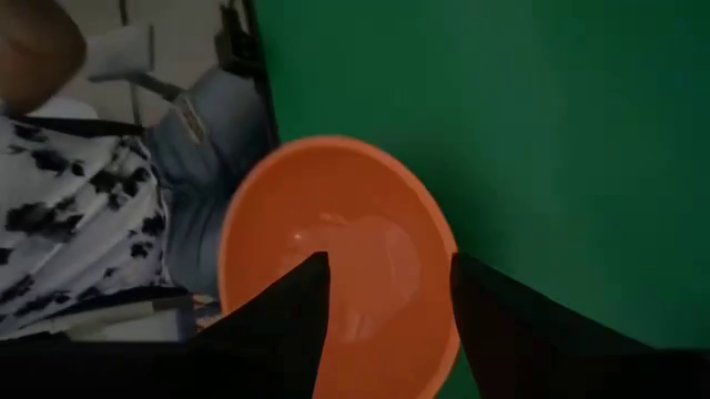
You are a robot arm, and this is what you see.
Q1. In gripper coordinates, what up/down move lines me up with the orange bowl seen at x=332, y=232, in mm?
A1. 96 down

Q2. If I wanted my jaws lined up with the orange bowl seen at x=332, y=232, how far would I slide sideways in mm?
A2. 34 to the left

